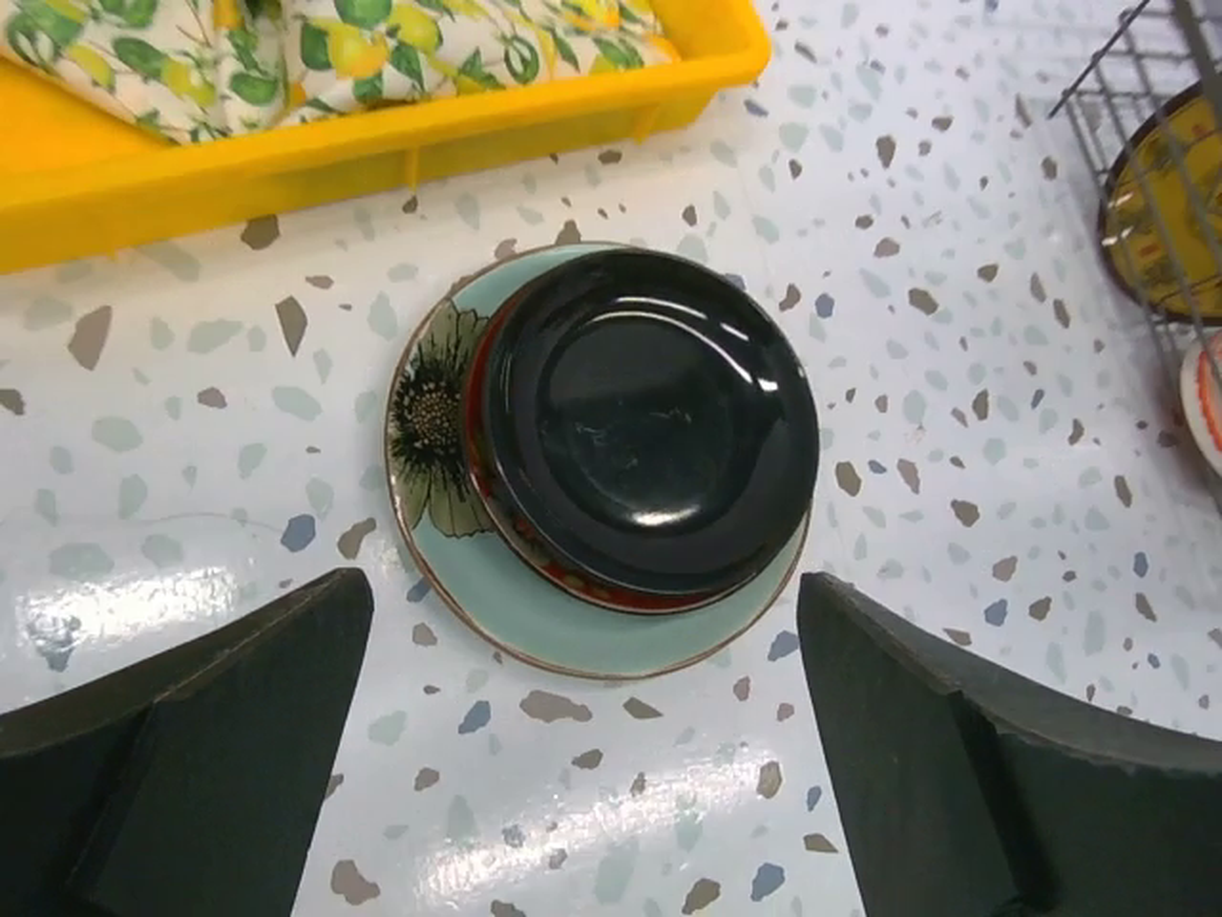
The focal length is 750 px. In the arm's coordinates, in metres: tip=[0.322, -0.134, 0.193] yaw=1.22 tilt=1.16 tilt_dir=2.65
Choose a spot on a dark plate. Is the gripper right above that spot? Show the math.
Dark plate: at (652, 425)
Where the gripper would land: (479, 638)
Error right in the picture ≈ 0.066 m
Error up in the picture ≈ 0.088 m
Picture right, in the arm's axes = (cos(yaw), sin(yaw)) = (cos(1.22), sin(1.22)) = (0.344, 0.939)
Picture up, in the arm's axes = (-sin(yaw), cos(yaw)) = (-0.939, 0.344)
Move = error right · picture right + error up · picture up = 0.066 · (0.344, 0.939) + 0.088 · (-0.939, 0.344) = (-0.060, 0.092) m
Target = tip + move = (0.322, -0.134) + (-0.060, 0.092) = (0.262, -0.042) m
Distance to move = √((-0.060)² + 0.092²) = 0.110 m
Lined up (within 0.02 m)? 0.110 ≥ 0.02, so no
